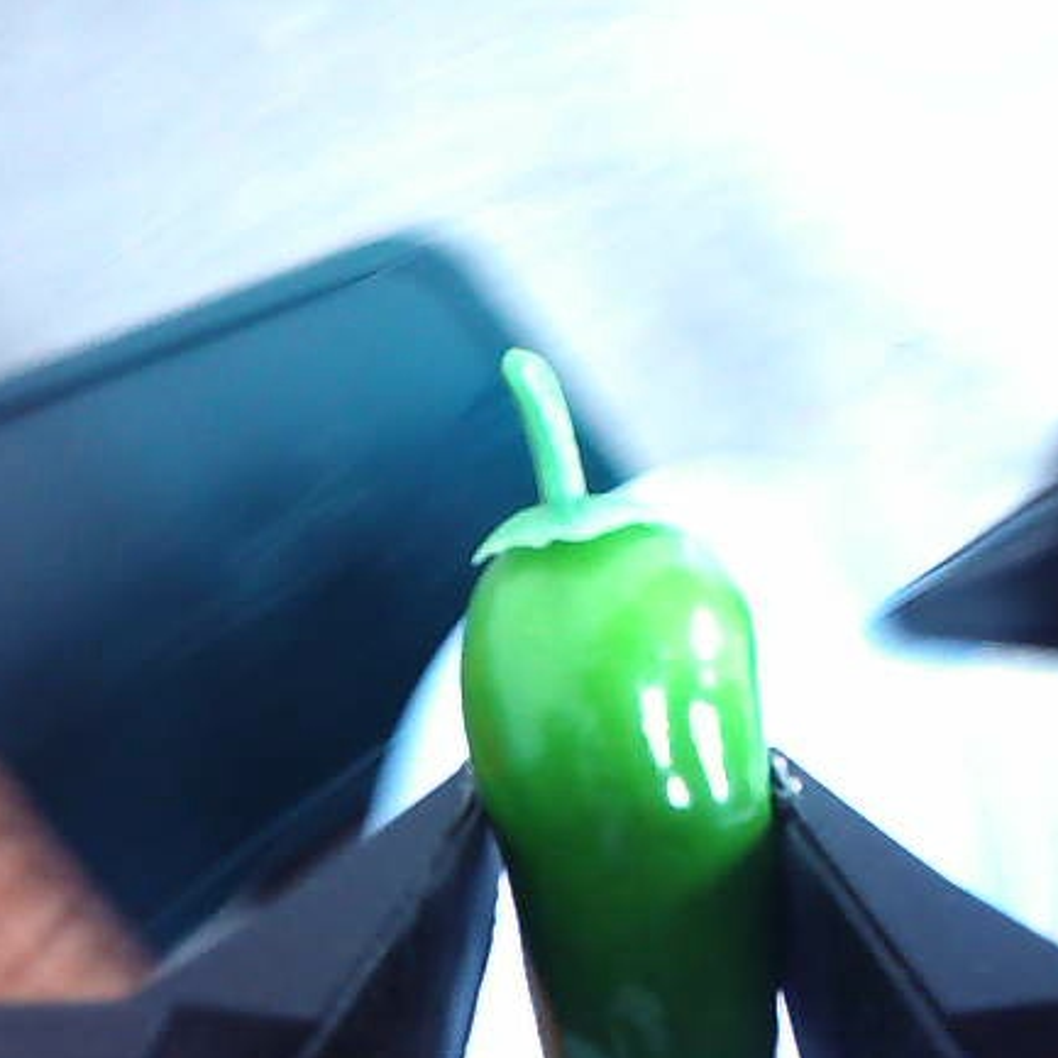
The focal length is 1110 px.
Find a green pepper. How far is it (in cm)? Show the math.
Location: (619, 756)
Opposite edges: (471, 764), (761, 735)
Size in the image = sqrt((761 - 471)^2 + (764 - 735)^2) = 291 px
Physical size ≈ 2.9 cm
Distance from the camera = focal length * physical size / size in the image = 1110 * 2.9 / 291 = 11.1 cm
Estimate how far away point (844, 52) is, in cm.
60.9
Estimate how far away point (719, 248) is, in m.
0.50
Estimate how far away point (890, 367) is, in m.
0.53
